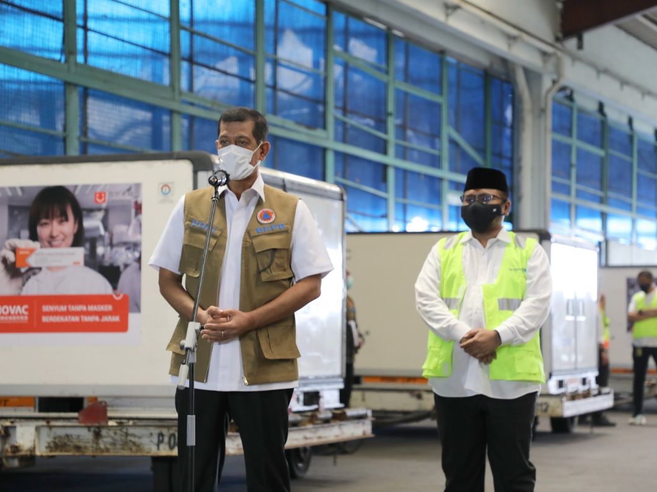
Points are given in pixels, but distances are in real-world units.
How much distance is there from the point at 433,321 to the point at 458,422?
0.50m

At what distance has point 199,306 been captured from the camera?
458 cm

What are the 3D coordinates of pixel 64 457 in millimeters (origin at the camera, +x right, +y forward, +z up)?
(-2790, 12828, -2241)

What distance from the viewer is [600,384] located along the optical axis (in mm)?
17880

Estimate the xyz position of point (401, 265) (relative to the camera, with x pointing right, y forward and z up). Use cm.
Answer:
(85, 1401, -23)

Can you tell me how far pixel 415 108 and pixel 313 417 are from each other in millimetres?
15855

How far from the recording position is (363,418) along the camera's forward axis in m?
10.8

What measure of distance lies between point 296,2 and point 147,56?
4.69 m

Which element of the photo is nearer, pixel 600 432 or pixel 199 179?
pixel 199 179

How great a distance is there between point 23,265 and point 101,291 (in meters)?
0.62

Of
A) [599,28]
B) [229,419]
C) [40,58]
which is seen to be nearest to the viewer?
[229,419]

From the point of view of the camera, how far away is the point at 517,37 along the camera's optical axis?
25.0 metres

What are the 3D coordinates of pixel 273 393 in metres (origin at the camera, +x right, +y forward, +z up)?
(-0.20, 4.51, -0.55)

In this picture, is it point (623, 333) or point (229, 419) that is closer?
point (229, 419)

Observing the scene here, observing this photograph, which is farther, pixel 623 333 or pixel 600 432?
pixel 623 333

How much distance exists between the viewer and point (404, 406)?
13.8m

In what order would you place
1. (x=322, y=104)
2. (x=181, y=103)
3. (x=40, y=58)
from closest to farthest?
(x=40, y=58)
(x=181, y=103)
(x=322, y=104)

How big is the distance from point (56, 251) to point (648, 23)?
955 inches

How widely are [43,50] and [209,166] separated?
7.40 meters

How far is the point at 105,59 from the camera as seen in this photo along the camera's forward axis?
16.1 metres

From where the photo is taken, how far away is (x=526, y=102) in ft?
90.9

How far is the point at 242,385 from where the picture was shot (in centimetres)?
447

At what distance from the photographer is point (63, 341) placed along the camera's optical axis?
861cm
